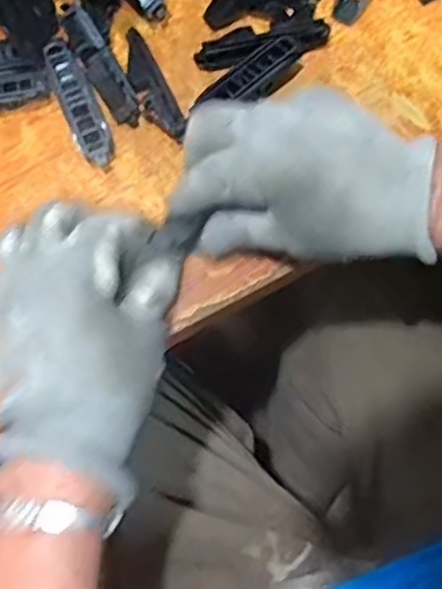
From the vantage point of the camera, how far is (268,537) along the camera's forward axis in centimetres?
46.4

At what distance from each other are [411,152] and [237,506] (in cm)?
29.3

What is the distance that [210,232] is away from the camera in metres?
0.36

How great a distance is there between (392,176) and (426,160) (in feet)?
0.06

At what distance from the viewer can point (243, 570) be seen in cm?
45.4

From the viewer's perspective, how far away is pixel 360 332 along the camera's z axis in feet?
1.63

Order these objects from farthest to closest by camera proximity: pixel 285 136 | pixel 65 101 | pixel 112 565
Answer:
pixel 112 565 > pixel 65 101 > pixel 285 136

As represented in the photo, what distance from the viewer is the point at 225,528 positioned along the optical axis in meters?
0.47

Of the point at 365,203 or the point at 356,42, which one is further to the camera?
the point at 356,42

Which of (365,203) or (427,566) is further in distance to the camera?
(427,566)

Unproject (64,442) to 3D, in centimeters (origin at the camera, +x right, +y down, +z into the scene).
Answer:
(-6.6, 6.3, 29.6)

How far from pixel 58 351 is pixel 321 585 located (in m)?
0.24

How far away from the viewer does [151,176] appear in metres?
0.40

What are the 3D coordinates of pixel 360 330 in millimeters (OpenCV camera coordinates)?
(102, 26, 496)

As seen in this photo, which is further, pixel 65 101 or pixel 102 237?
pixel 65 101

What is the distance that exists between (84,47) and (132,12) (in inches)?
2.07

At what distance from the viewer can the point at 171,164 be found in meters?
0.40

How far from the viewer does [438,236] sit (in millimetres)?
308

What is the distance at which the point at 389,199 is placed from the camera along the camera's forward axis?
30.8cm

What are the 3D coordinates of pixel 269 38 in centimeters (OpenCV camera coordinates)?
(2.9, -15.3, 39.6)

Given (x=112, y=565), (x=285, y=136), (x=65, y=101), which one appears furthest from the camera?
(x=112, y=565)

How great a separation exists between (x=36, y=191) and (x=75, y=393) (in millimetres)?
152

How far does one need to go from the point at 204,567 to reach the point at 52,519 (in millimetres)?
191
